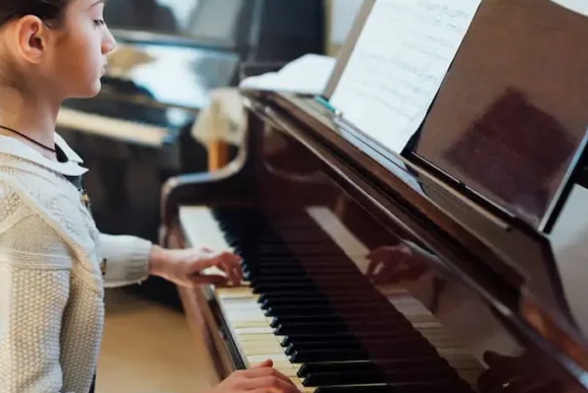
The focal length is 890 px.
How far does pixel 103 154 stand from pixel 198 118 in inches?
18.5

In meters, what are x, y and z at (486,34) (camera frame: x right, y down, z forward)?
(0.26, -0.22, 1.20)

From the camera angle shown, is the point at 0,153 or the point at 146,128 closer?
the point at 0,153

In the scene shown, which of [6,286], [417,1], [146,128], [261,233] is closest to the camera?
[6,286]

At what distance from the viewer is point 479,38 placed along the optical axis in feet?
3.97

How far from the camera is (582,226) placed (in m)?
1.02

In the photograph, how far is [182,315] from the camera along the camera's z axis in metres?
3.57

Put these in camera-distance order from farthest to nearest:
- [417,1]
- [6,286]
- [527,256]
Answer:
[417,1] > [6,286] > [527,256]

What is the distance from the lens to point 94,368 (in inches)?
51.0

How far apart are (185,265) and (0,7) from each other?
62 centimetres

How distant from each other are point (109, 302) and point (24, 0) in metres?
2.61

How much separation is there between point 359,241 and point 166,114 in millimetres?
2116

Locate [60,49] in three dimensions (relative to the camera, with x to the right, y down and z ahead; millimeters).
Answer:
(-321, -202, 1235)

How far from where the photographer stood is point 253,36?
3.21m

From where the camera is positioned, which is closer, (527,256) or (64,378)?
(527,256)

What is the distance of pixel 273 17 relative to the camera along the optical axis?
10.6 feet

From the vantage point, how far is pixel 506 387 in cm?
86

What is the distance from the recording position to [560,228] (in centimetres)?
101

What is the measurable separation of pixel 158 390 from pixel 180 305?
59 cm

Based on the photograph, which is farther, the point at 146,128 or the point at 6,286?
the point at 146,128

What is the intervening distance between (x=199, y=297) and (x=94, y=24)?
0.60m

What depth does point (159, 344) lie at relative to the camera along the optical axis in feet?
10.9

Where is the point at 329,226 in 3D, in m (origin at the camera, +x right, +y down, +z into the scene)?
(0.06, 0.05, 1.46)
